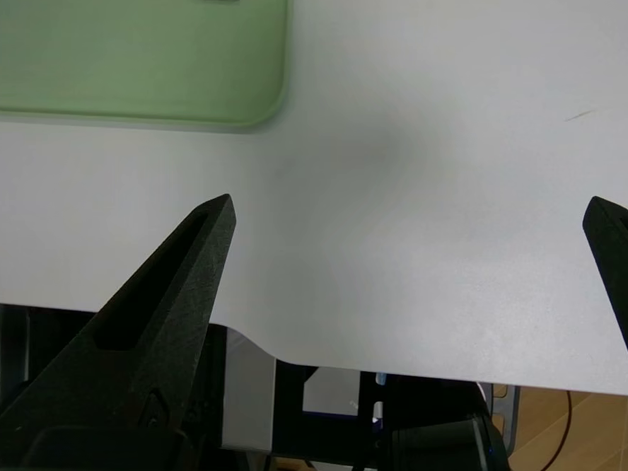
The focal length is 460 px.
Input: I'd like the distance from the camera to the white table located at [478, 186]. Use cm. Just the number.
Output: 30.2
Input: Depth check: which is nearer the camera, the spot at [320, 397] or the spot at [254, 44]?
Output: spot at [254, 44]
Input: What's the camera depth reading for the spot at [322, 266] (cm)? Just the number.
Output: 32.9
Input: What margin of depth does the spot at [537, 440] have over the spot at [621, 69] (cm)? Just the number.
Output: 74.7
